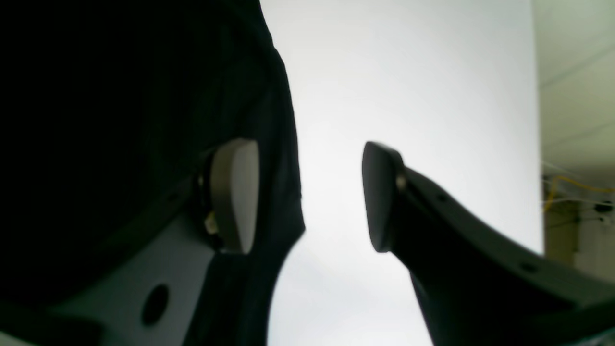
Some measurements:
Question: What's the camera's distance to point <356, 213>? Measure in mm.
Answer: 238 millimeters

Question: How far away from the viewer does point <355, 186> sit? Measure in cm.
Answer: 24.4 centimeters

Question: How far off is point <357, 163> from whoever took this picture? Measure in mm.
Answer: 250 millimeters

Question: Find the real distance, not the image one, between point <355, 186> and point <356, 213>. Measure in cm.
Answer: 2.5 centimeters

